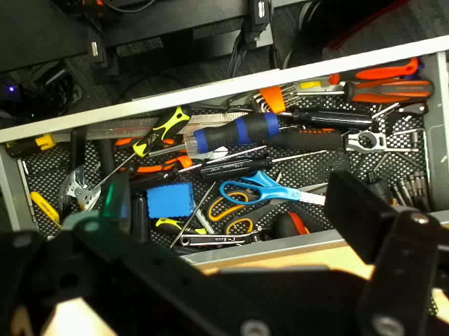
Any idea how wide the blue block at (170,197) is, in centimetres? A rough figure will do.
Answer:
7
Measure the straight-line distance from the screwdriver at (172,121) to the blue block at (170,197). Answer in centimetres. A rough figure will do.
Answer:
12
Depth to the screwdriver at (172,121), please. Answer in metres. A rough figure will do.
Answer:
0.53
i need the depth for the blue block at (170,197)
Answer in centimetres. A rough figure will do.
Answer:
57
